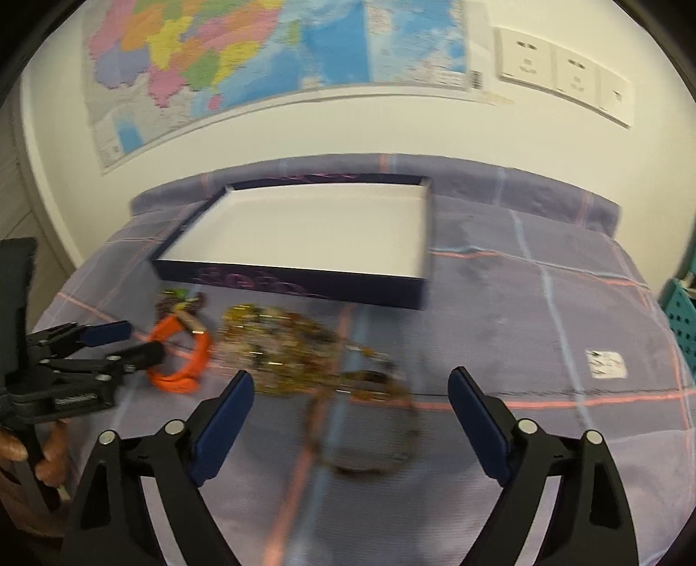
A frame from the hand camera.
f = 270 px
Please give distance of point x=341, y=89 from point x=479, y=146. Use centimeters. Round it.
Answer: 22 centimeters
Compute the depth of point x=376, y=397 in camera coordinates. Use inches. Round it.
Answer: 6 inches
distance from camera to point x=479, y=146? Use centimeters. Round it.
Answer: 31 centimeters
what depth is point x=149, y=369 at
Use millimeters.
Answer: 160 millimeters
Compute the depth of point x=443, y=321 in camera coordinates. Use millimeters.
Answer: 185 millimeters
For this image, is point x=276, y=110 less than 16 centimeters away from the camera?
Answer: nope
